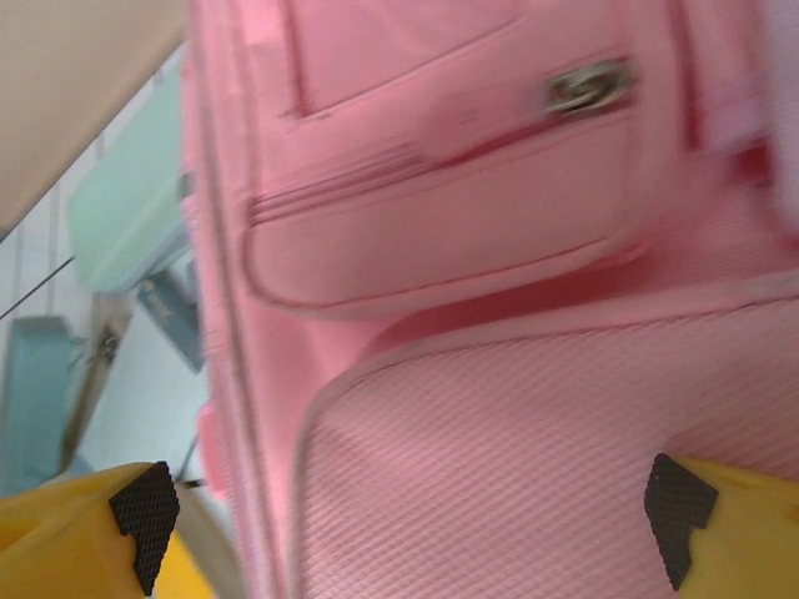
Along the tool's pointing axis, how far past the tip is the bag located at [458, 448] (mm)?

21 mm

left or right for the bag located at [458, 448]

Right

